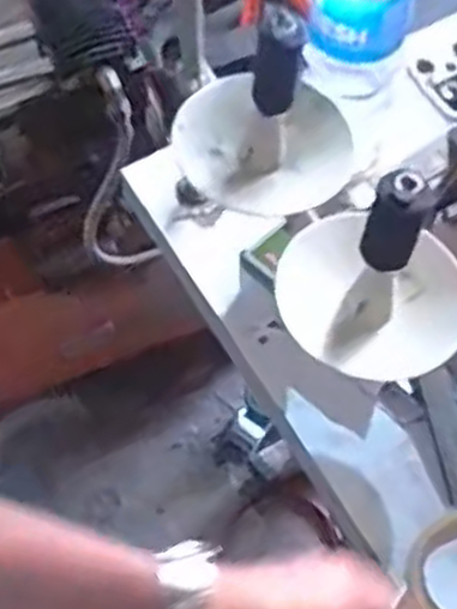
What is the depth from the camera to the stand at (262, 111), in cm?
56.3
